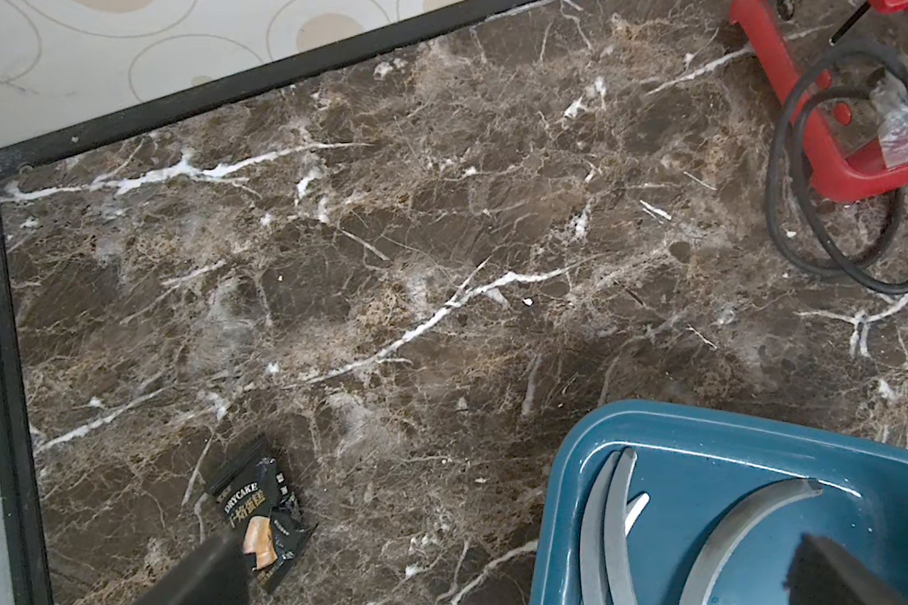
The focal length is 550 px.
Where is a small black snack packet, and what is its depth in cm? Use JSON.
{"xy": [249, 487], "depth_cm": 35.8}
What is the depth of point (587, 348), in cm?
40.0
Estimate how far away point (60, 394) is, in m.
0.390
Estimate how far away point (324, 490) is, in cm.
37.7
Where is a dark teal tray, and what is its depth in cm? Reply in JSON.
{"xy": [891, 508], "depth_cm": 35.6}
